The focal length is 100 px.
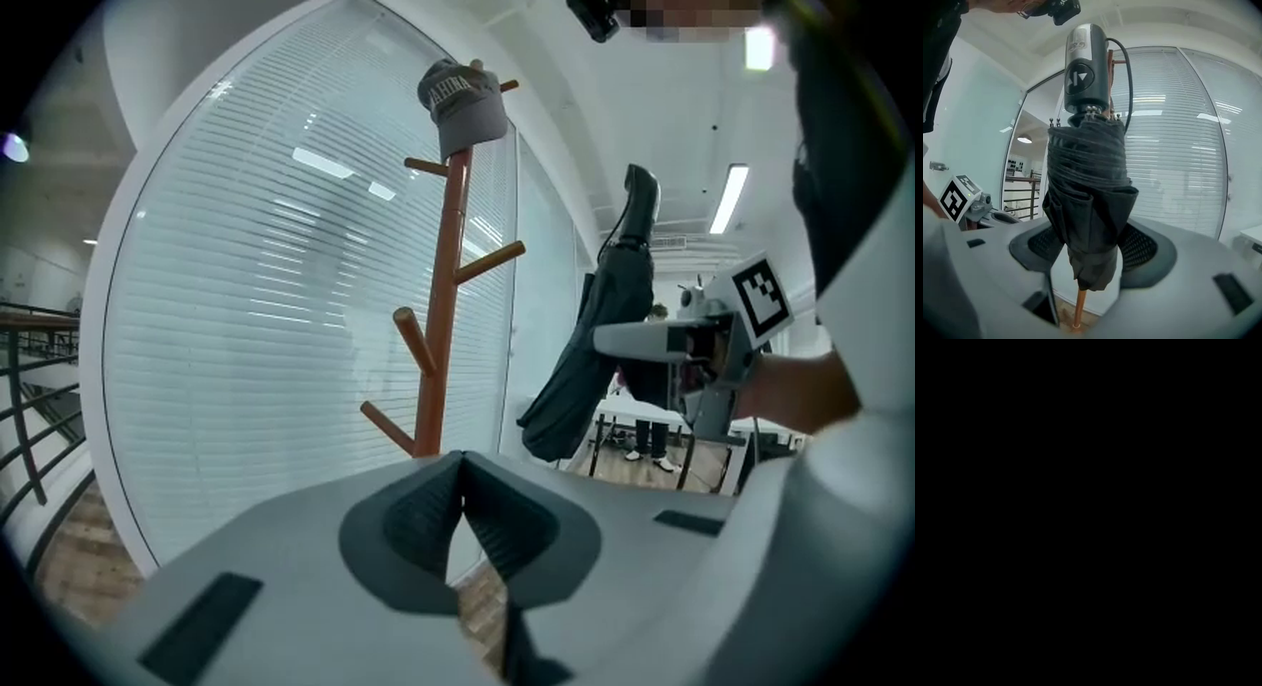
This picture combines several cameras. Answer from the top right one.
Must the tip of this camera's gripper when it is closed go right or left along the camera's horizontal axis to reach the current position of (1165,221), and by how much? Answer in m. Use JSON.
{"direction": "right", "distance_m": 0.340}

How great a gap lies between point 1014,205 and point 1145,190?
94.87 inches

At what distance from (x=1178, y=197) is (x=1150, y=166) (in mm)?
188

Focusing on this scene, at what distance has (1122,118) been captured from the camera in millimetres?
521

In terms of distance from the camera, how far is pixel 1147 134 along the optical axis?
0.46 m

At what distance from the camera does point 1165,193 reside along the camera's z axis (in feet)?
1.27

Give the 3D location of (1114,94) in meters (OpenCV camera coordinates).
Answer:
(0.150, -0.492, 0.563)

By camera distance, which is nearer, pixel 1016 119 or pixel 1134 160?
pixel 1134 160

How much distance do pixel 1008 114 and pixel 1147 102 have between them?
1631 millimetres

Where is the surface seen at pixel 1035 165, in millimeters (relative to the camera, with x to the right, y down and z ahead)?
(-2072, -151, 3312)

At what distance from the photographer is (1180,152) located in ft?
1.24

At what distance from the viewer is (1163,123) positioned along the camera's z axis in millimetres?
423

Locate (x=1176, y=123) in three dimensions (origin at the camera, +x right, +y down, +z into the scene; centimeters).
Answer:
(43.0, -23.0, 39.4)

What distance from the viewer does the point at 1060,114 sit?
0.72m

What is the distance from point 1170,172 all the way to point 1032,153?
4.06 metres

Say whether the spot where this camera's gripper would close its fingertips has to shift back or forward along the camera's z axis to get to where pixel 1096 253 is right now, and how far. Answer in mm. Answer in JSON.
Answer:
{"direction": "back", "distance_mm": 27}

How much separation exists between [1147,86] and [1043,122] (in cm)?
208.1

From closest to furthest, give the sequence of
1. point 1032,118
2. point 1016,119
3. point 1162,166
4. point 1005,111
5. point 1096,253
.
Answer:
1. point 1096,253
2. point 1162,166
3. point 1005,111
4. point 1016,119
5. point 1032,118

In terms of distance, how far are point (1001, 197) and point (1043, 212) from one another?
3.267 feet

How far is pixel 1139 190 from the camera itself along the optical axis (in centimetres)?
43.8

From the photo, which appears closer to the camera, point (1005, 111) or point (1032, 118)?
point (1005, 111)

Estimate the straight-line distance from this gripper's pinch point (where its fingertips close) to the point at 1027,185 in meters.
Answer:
2.43

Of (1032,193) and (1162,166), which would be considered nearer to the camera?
(1162,166)

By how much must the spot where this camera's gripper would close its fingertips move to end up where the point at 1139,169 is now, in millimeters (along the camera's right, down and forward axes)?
(235, -49, 345)

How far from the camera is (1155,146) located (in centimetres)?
43.1

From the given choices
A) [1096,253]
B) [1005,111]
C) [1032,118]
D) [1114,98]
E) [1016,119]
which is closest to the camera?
[1096,253]

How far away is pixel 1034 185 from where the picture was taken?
1.98 m
